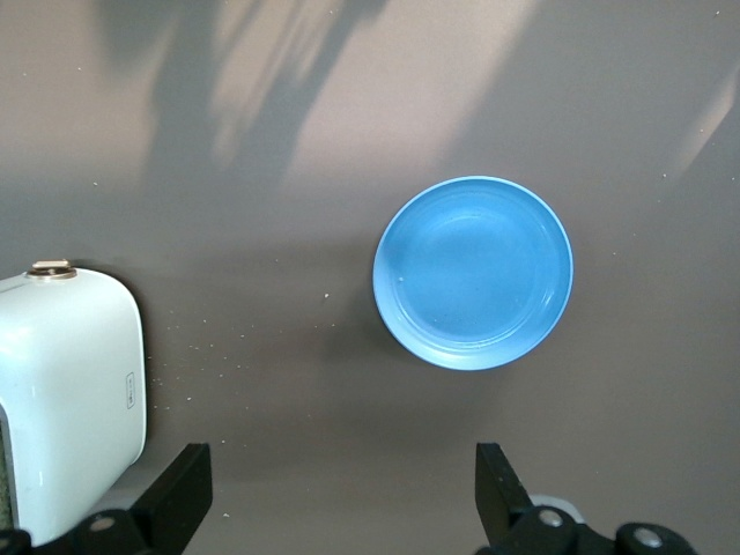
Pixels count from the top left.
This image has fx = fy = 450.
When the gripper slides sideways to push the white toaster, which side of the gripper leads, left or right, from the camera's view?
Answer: left
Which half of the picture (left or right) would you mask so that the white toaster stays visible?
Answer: right
